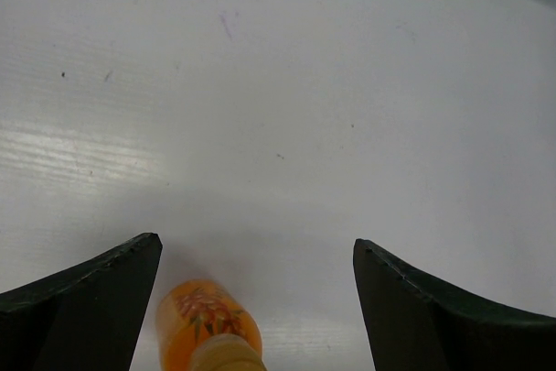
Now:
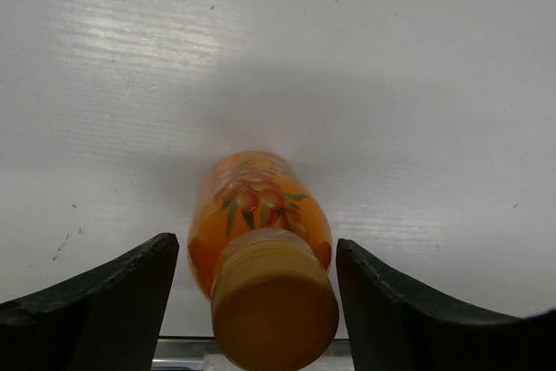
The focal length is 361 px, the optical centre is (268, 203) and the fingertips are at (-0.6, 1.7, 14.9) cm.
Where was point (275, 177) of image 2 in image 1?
[222, 299]
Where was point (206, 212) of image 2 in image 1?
[177, 327]
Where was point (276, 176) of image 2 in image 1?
[222, 298]
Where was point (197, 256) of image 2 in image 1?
[172, 361]
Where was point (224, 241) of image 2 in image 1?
[193, 346]
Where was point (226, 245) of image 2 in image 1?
[195, 348]
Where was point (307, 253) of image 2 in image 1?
[249, 348]
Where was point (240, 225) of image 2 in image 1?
[204, 333]
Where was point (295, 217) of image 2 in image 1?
[238, 325]
